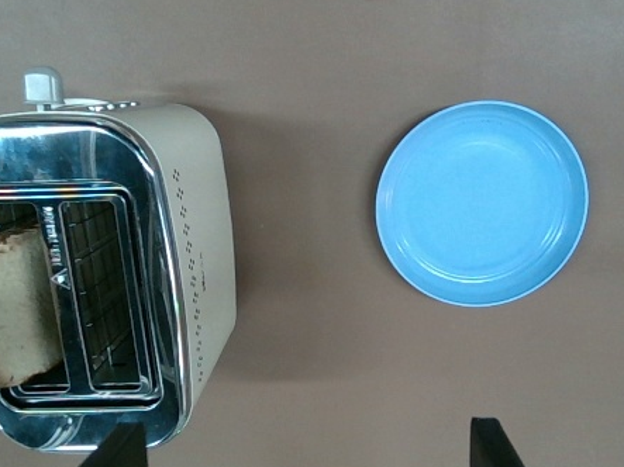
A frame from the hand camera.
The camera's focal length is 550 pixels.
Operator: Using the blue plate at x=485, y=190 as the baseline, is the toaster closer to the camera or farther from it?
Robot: closer
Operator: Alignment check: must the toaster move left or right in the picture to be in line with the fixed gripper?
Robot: right
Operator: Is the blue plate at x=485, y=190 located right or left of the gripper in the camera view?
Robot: right
